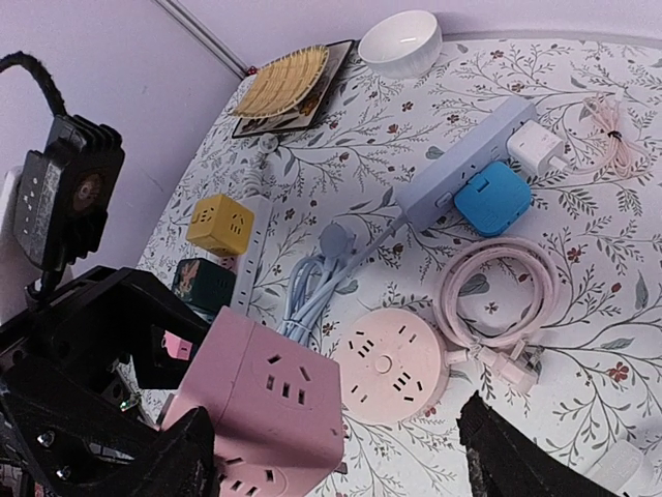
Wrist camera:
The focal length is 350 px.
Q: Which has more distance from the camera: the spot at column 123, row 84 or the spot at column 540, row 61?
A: the spot at column 123, row 84
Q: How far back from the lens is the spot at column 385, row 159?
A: 0.416 m
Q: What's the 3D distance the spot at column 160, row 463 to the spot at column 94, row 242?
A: 0.106 m
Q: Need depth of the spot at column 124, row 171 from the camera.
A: 0.672 m
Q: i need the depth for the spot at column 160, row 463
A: 0.062 m
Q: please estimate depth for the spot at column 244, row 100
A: 0.631 m
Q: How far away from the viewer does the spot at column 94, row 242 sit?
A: 0.129 m
